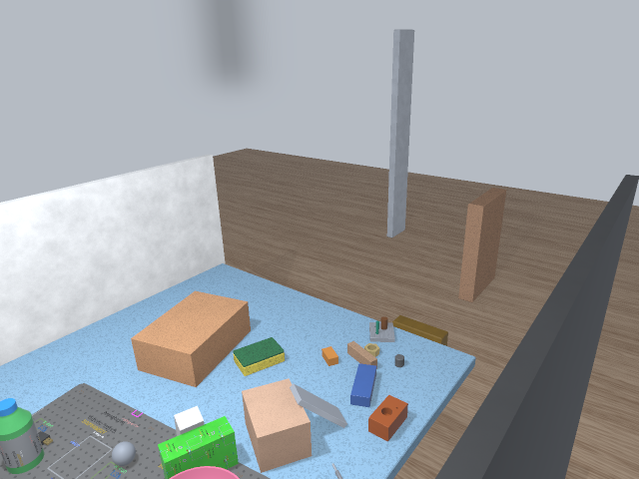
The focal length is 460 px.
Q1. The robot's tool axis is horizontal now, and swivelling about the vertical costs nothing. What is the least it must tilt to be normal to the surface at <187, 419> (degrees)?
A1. 78

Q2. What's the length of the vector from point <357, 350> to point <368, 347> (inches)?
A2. 2.0

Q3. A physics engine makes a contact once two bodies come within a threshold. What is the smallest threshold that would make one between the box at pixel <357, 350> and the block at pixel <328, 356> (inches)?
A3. 1.4

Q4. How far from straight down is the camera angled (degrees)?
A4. 67

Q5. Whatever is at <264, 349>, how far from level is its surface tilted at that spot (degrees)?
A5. 0

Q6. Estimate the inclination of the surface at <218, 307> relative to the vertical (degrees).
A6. 90

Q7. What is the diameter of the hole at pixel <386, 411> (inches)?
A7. 0.8

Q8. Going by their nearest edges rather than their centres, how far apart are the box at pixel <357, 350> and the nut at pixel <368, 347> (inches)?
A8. 0.4

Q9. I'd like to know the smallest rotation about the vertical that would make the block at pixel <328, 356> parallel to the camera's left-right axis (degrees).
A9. 69

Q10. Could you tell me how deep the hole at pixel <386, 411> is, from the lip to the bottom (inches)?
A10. 0.6

